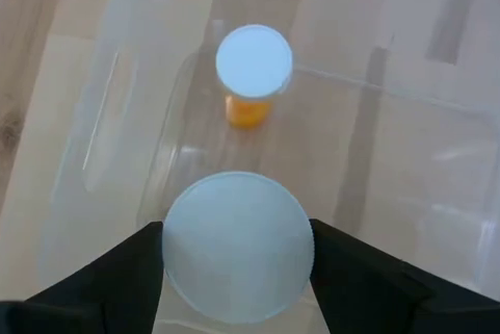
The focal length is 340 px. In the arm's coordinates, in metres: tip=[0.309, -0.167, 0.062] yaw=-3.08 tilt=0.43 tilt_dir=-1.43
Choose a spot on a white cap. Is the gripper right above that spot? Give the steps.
White cap: at (237, 246)
Spot straight below the gripper: (232, 236)
Gap right in the image ≈ 0.001 m
Gap up in the image ≈ -0.002 m
Image right, in the arm's axes = (cos(yaw), sin(yaw)) = (cos(-3.08), sin(-3.08)) = (-0.998, -0.062)
Image up, in the arm's axes = (-sin(yaw), cos(yaw)) = (0.062, -0.998)
Move = gap right × image right + gap up × image up = 0.001 × (-0.998, -0.062) + (-0.002) × (0.062, -0.998) = (-0.001, 0.002) m
Target = tip + move = (0.309, -0.167) + (-0.001, 0.002) = (0.308, -0.165) m
Length of the move = √((-0.001)² + 0.002²) = 0.002 m
Lined up (within 0.02 m)? 0.002 < 0.02, so yes
